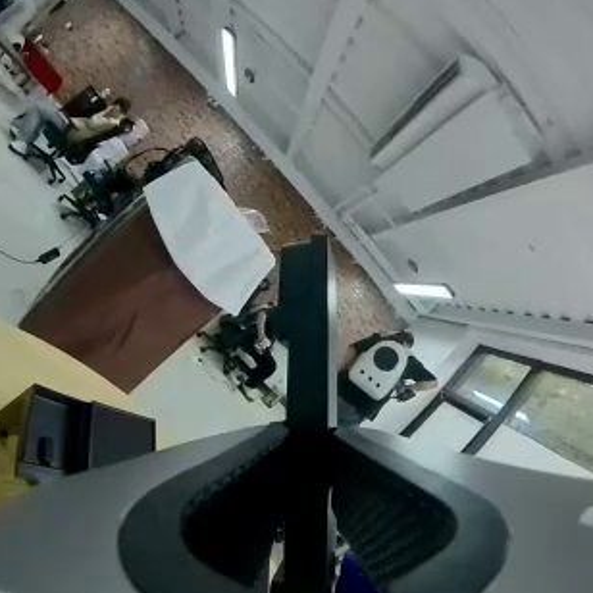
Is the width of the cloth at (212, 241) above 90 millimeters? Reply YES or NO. YES
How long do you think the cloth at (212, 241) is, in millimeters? 431 millimeters
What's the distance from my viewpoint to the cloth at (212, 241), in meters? 0.768 meters
